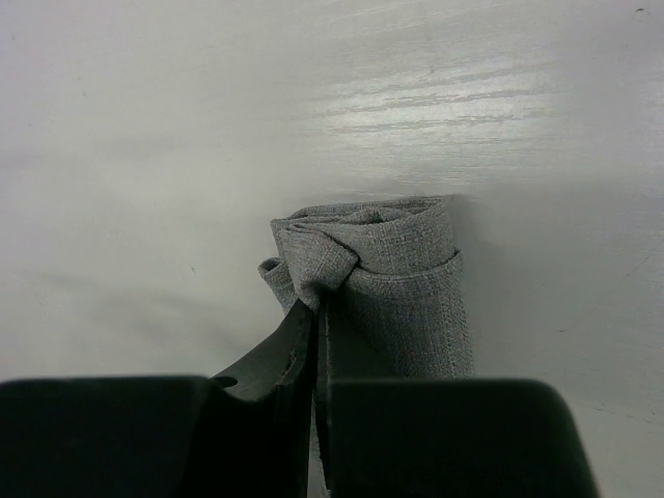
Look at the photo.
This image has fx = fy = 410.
**Question:** Work out whether the spot at [588, 371] or the spot at [263, 378] is the more distant one. Tell me briefly.
**Answer:** The spot at [588, 371], by depth.

**Question:** How far is the spot at [624, 327] from where the picture was taken? Round it. Tell me briefly.
**Answer:** Close to 4 in.

**Question:** How far away does the spot at [339, 84] sit from the point where this was shot? Round it. Answer in a sentence.
**Answer:** The spot at [339, 84] sits about 5 in away.

**Question:** For this image, is the camera closer to the spot at [38, 228] or not, when compared with the spot at [628, 464]?
**Answer:** No

**Question:** Looking at this photo, what's the depth of the spot at [181, 138]? Round it. Tell me briefly.
**Answer:** 7 in.

